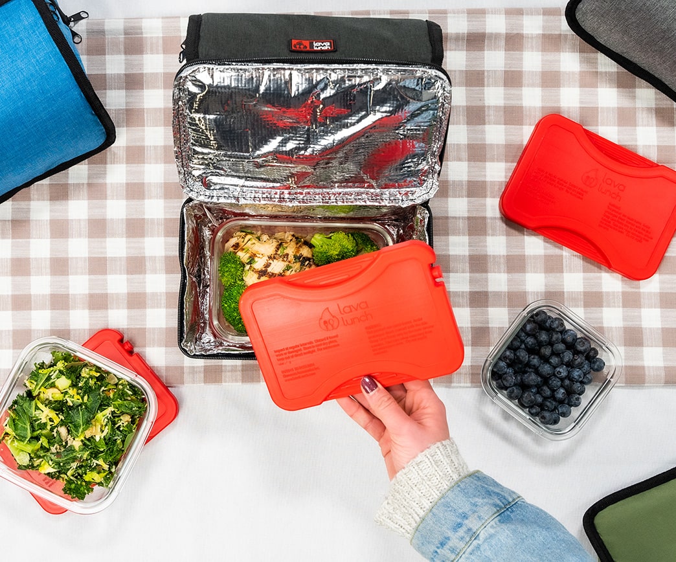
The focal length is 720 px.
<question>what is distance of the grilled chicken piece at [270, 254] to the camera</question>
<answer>73.9 centimeters</answer>
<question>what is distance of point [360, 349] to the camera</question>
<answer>65.9 centimeters</answer>
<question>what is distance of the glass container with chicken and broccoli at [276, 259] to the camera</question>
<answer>73.9 centimeters</answer>
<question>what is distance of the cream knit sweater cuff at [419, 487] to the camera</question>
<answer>64.7 centimeters</answer>
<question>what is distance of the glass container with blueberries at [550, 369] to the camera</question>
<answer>75.2 centimeters</answer>
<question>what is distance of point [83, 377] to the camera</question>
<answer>74.4 centimeters</answer>
